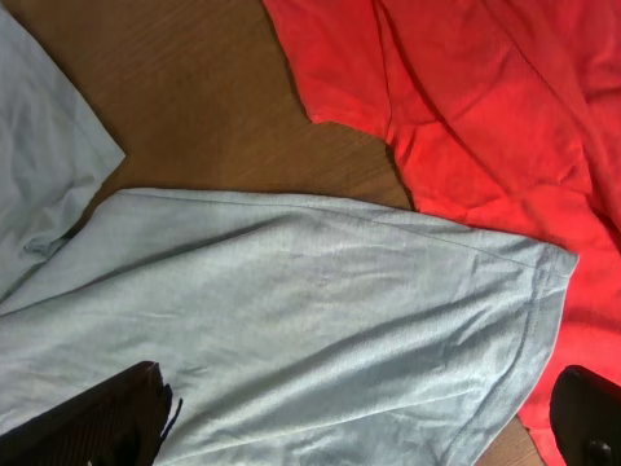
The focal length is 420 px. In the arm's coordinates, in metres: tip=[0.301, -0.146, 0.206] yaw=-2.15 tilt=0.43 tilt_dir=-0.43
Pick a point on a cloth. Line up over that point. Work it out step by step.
Cloth: at (573, 117)
Where the gripper would land: (379, 278)
Error right in the picture ≈ 0.132 m
Error up in the picture ≈ 0.114 m
Picture right, in the arm's axes = (cos(yaw), sin(yaw)) = (cos(-2.15), sin(-2.15)) = (-0.547, -0.837)
Picture up, in the arm's axes = (-sin(yaw), cos(yaw)) = (0.837, -0.547)
Move = error right × picture right + error up × picture up = 0.132 × (-0.547, -0.837) + 0.114 × (0.837, -0.547) = (0.023, -0.173) m
New position = tip + move = (0.301, -0.146) + (0.023, -0.173) = (0.324, -0.319) m
Length of the move = √(0.023² + (-0.173)²) = 0.175 m
Lined up before the move (within 0.02 m)? 0.175 ≥ 0.02, so no
